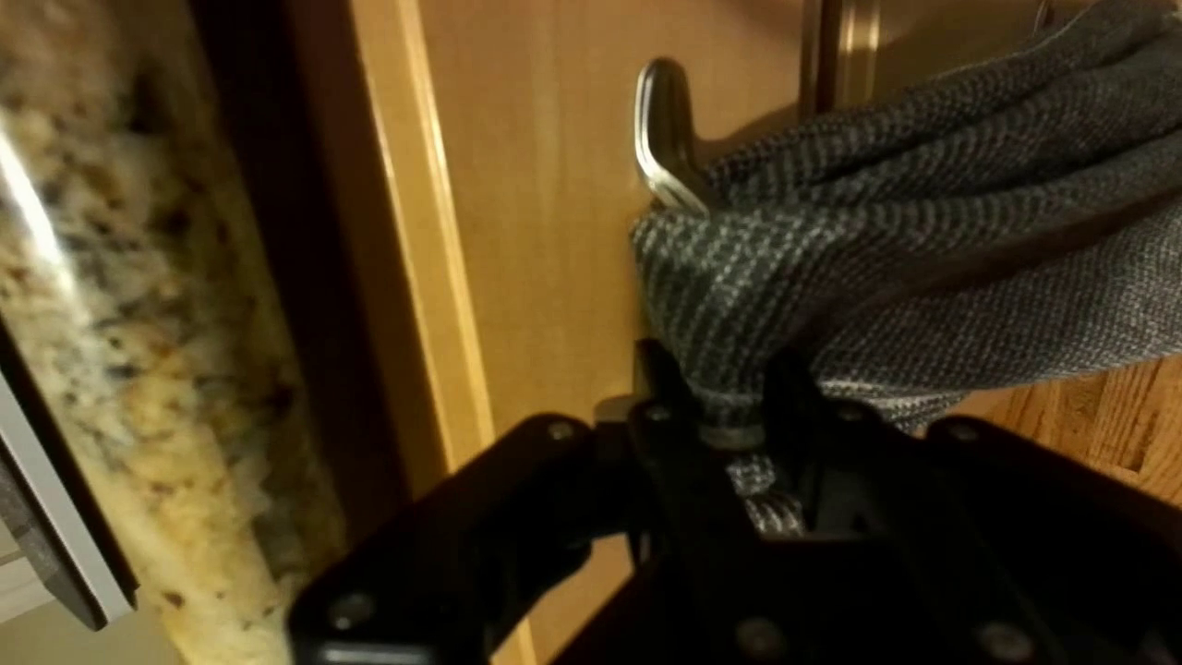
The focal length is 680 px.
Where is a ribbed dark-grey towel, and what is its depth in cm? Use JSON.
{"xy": [937, 243], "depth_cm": 15.8}
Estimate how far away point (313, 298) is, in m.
0.130
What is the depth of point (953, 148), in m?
0.164
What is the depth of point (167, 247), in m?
0.092
